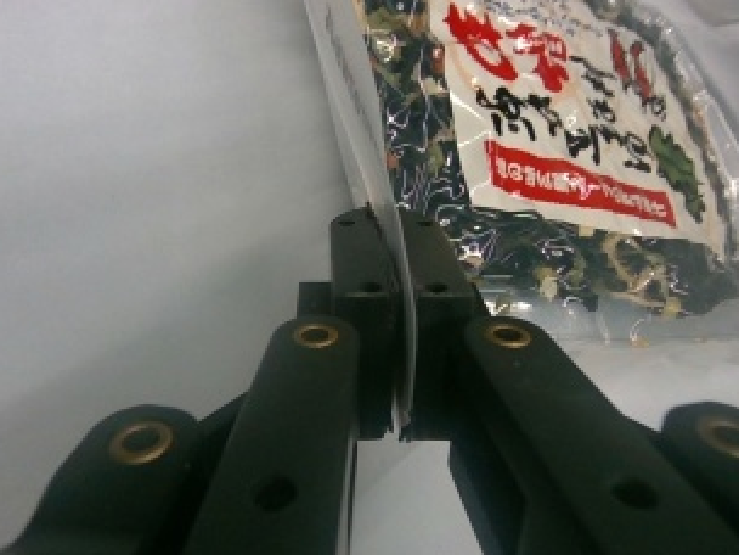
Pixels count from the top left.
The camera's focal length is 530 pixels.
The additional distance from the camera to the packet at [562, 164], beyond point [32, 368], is 0.061 m.
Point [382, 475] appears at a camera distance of 0.105 m.
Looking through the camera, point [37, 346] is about 0.084 m away.
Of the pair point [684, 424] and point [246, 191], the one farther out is point [246, 191].
